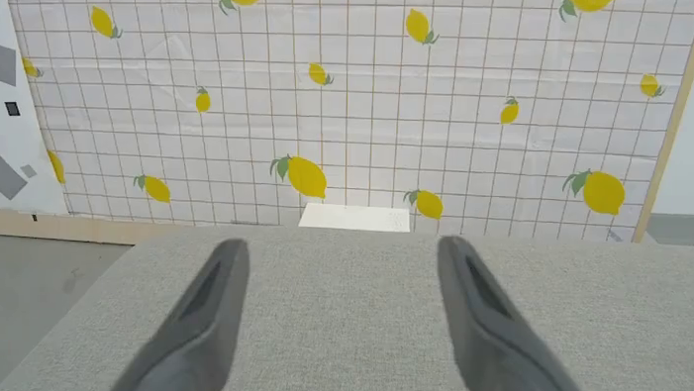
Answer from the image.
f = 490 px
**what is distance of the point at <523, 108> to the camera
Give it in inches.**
Roughly 33 in.

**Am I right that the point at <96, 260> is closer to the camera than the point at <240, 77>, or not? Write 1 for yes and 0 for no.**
0

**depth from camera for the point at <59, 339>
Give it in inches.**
Roughly 14 in.

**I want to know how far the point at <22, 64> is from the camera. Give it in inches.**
Roughly 34 in.

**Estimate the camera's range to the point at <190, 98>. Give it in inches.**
Roughly 35 in.

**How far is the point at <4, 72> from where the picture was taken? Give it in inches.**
Roughly 34 in.

